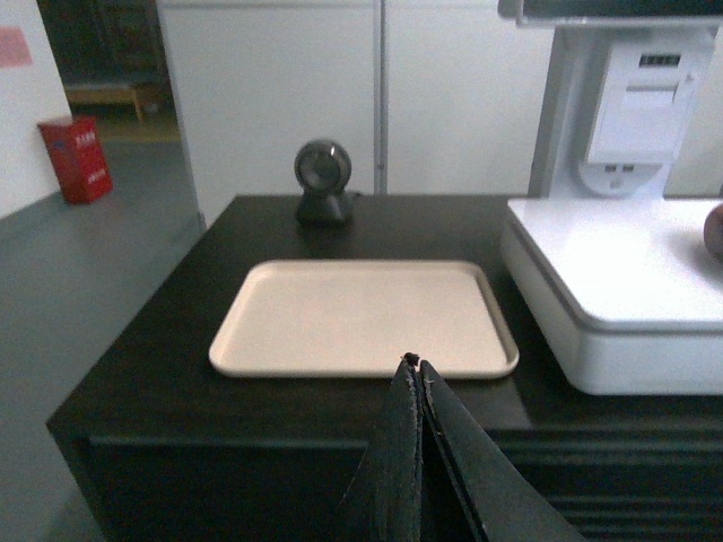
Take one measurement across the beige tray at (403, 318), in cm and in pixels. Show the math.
Physical span ≈ 30.2 cm
Opposite edges: (226, 318), (503, 319)
Span in the image = √((503 − 226)² + (319 − 318)²) = 277 px
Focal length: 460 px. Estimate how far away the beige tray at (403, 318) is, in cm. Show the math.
Distance from the camera = focal length × physical span ÷ span in the image = 460 × 30.2 ÷ 277 = 50.2 cm
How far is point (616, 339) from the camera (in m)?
0.358
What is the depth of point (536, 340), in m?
0.467
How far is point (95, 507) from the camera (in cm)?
42.1
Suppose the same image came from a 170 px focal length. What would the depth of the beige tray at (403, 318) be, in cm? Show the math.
Distance from the camera = focal length × physical span ÷ span in the image = 170 × 30.2 ÷ 277 = 18.5 cm
